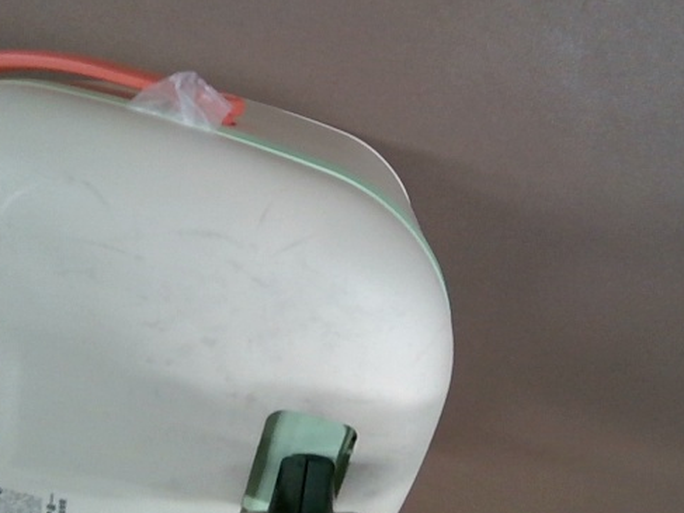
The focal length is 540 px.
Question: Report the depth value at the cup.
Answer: I can't spot any cup.

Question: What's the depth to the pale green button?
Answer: 14.7cm

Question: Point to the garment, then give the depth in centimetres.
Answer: This photo doesn't show any garment.

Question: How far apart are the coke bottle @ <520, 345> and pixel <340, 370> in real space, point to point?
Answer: I don't see any coke bottle in this image.

